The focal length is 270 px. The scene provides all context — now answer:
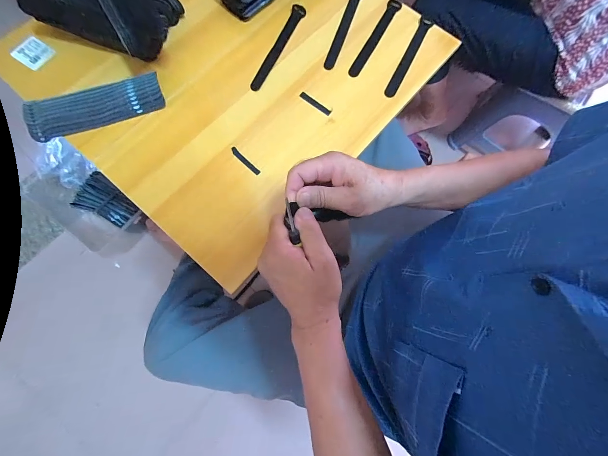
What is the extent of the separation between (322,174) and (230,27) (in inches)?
15.41

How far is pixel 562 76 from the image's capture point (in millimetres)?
604

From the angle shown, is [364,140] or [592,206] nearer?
[592,206]

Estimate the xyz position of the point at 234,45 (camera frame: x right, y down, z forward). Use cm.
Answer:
(-12.3, -32.4, 48.7)

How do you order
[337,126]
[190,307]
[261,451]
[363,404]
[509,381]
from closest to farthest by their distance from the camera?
[509,381], [363,404], [337,126], [190,307], [261,451]

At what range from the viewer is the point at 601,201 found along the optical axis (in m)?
0.185

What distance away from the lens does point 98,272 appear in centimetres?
84.5

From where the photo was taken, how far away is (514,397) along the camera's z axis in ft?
0.521

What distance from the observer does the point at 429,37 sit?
0.501 meters

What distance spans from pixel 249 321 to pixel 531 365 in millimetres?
400

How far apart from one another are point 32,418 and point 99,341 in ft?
0.692

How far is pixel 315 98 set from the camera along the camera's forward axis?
0.462 m

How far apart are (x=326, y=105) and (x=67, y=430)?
1064 mm

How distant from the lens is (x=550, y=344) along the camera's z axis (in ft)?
0.503

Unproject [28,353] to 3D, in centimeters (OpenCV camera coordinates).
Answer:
(-73.1, 33.4, 72.7)

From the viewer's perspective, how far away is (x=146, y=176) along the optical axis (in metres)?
0.411

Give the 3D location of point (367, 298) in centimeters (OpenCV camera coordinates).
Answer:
(9.4, 10.5, 40.7)

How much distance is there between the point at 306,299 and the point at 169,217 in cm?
24.9

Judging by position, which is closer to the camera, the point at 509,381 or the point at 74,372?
the point at 509,381

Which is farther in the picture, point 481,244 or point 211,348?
point 211,348

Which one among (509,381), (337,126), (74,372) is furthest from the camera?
(74,372)

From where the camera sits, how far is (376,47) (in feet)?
1.609

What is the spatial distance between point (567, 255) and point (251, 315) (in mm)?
424
